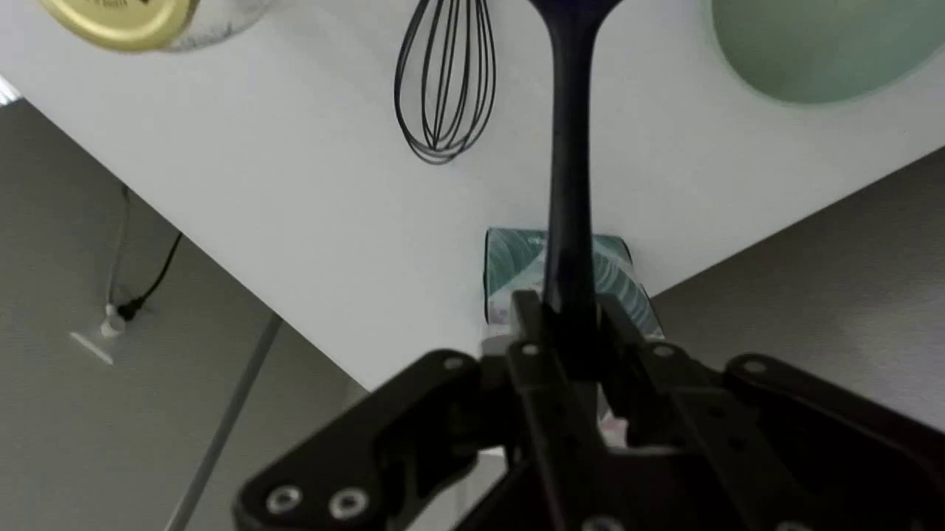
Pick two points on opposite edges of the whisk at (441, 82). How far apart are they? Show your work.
Physical size ~ 7.1 cm
Edge pixels: (394, 82), (495, 82)
Size in the image = 495 - 394 = 101 px
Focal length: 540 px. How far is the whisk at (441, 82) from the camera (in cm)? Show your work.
Distance from the camera = focal length * physical size / size in the image = 540 * 7.1 / 101 = 38.0 cm
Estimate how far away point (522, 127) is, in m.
0.404
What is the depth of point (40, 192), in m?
0.679
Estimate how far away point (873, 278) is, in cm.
58.2
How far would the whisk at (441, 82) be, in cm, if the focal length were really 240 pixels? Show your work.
Distance from the camera = focal length * physical size / size in the image = 240 * 7.1 / 101 = 16.9 cm
